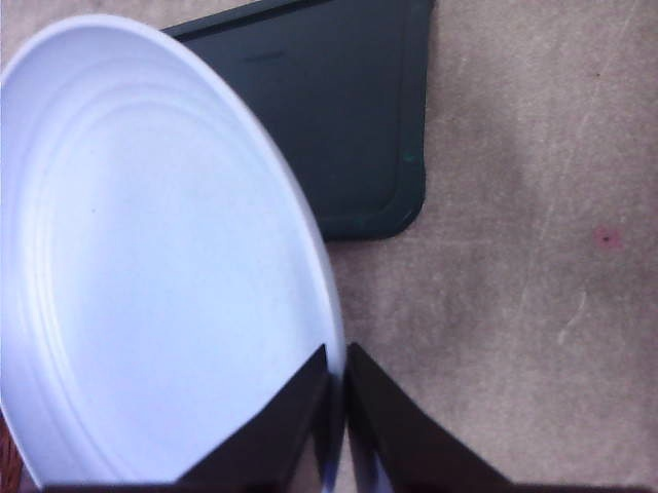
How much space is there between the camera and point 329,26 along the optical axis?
280 millimetres

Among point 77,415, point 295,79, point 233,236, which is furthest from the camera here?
point 295,79

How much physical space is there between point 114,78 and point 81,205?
0.06 metres

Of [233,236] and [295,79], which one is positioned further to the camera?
[295,79]

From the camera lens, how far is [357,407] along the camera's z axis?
0.304 feet

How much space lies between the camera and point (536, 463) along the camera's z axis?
18.5 centimetres

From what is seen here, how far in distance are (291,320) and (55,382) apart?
143 mm

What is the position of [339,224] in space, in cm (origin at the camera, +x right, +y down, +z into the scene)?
(0.1, -1.1, 24.4)

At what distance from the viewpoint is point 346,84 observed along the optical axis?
265 millimetres

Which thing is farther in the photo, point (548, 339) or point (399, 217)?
point (399, 217)

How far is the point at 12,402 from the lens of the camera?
0.677 feet

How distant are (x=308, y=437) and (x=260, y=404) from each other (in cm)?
7.8

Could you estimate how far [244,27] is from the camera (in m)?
0.31

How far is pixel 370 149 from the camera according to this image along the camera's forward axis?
248 millimetres

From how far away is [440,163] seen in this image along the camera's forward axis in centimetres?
23.4

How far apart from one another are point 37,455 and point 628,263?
0.26 m

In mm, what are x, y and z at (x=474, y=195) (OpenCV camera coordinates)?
(65, -24, 223)

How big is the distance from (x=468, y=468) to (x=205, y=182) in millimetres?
117

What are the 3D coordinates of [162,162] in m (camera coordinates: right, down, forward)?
(-0.061, -0.029, 0.162)

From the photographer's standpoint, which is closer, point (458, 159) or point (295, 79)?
point (458, 159)

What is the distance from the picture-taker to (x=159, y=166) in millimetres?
164

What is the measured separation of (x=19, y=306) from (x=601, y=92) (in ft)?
0.93

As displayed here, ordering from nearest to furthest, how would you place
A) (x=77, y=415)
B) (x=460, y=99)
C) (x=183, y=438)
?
1. (x=183, y=438)
2. (x=77, y=415)
3. (x=460, y=99)
